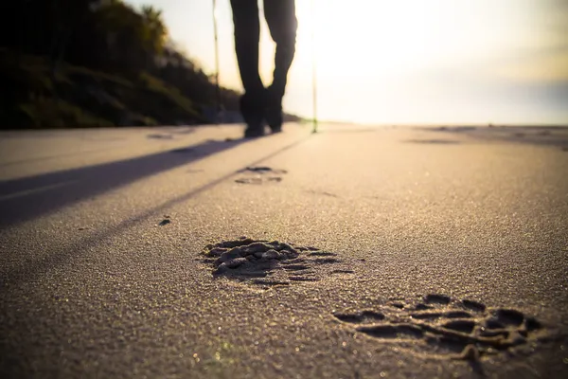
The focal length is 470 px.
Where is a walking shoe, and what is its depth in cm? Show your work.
Position in the image: (253, 116)
Endpoints: (249, 96), (256, 136)
Size in pixels = √((256 - 249)² + (136 - 96)²) = 41 px
Real size ≈ 19.0 cm
Distance = focal length × real size / size in pixels = 470 × 19.0 / 41 = 217.8 cm
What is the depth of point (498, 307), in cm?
48.0
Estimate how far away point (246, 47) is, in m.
2.03
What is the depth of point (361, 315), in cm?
47.6
